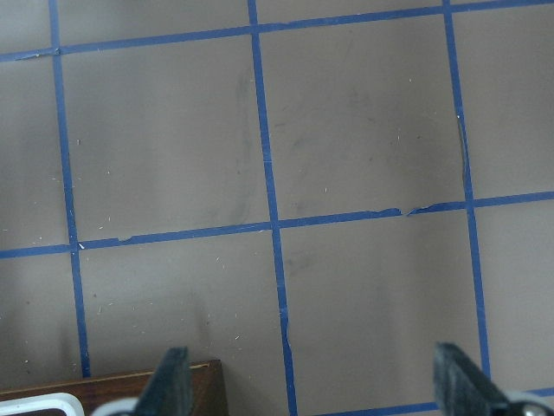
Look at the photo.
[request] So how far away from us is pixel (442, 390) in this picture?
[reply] 13.8 cm
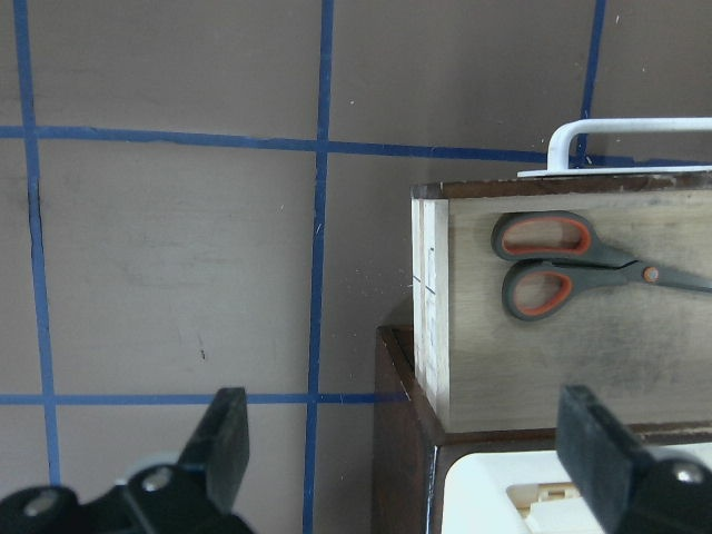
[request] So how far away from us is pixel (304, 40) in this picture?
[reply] 43.4 cm
